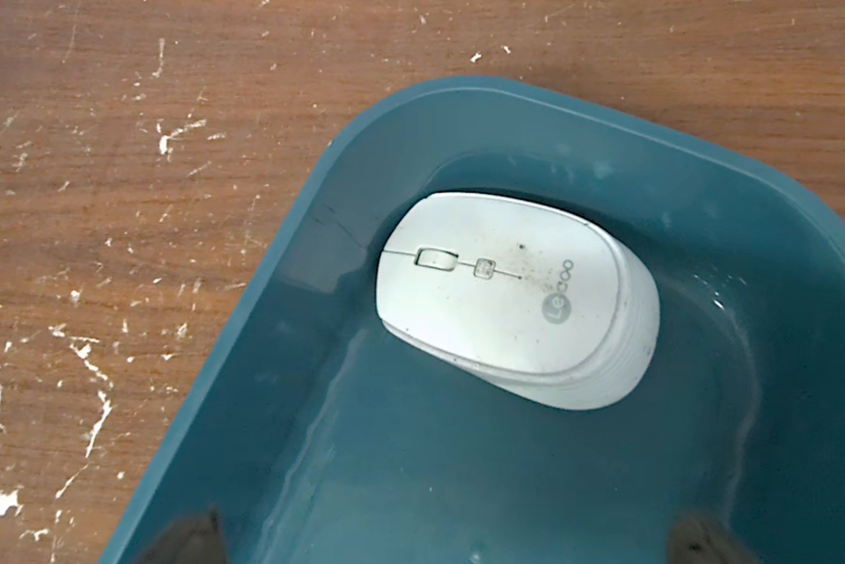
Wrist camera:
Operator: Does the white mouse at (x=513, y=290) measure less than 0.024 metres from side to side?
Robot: Nope.
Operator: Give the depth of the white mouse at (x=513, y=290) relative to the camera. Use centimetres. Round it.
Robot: 20
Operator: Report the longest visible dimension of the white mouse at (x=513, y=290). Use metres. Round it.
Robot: 0.10
